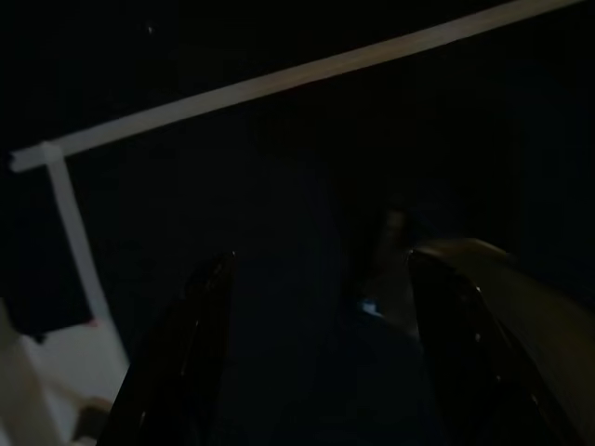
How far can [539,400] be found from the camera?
0.199ft

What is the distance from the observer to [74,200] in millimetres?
637

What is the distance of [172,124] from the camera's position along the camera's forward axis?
2.045 feet

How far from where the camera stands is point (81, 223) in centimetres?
64.4

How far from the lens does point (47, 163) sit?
0.63 meters

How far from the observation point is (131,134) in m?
0.62

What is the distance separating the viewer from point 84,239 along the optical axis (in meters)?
0.65

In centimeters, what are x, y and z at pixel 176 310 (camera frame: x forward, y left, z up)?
(7.9, 2.6, -1.8)

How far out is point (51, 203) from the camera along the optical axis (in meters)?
0.64

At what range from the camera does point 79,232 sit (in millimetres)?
646
